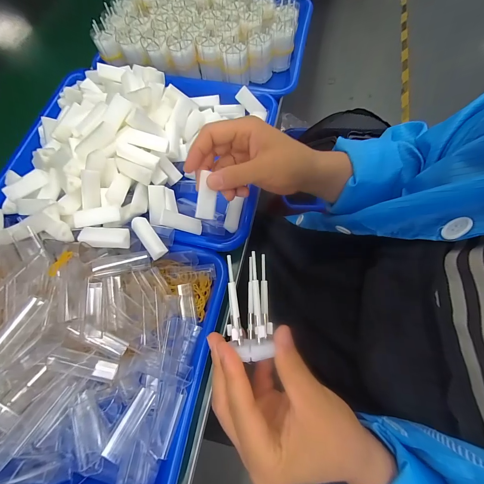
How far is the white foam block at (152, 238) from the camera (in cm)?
27.8
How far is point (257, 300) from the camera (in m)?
0.184
